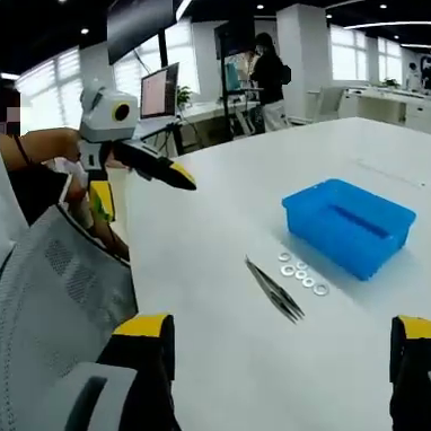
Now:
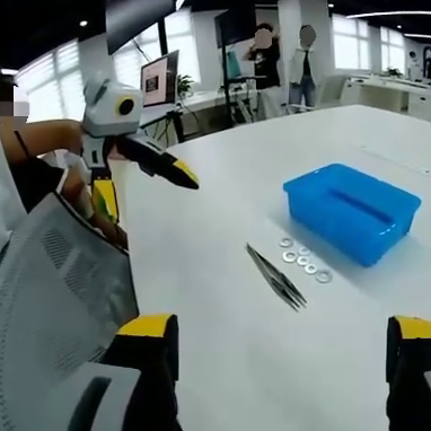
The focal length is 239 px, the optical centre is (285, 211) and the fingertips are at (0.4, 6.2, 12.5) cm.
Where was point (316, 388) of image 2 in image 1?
[315, 396]
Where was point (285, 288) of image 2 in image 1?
[284, 302]
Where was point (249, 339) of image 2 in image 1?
[249, 349]
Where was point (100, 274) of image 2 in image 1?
[100, 283]
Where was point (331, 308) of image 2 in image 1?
[328, 320]
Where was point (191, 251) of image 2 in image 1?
[191, 264]
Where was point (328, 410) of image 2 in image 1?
[328, 415]
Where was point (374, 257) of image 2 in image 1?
[369, 271]
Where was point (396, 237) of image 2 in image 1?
[392, 250]
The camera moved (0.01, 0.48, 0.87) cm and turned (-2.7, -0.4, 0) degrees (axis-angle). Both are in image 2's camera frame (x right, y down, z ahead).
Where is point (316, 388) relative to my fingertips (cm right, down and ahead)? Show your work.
Match in image 1: (315, 396)
Lens distortion: too large to triangulate
Depth by eye ≈ 16.0 cm
Right of the camera ≈ 2.6 cm
Down from the camera ≈ 14.9 cm
Offset = (right, down, depth) − fingertips = (2.6, 14.9, 16.0) − (0.4, 6.2, 12.5) = (2.2, 8.7, 3.5) cm
Would the fingertips close on that exact spot? no
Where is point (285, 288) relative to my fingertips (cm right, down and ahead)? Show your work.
Match in image 1: (284, 302)
Lens distortion: small
Corrected for the turn = (284, 302) rotated by (2.7, 0.4, 0) degrees = (286, 289)
Disparity in x = 286 − 285 = 1 px, too small to triangulate
Depth by eye ≈ 25.7 cm
Right of the camera ≈ 0.0 cm
Down from the camera ≈ 8.6 cm
Offset = (right, down, depth) − fingertips = (0.0, 8.6, 25.7) − (0.4, 6.2, 12.5) = (-0.4, 2.4, 13.2) cm
Would the fingertips close on that exact spot? no
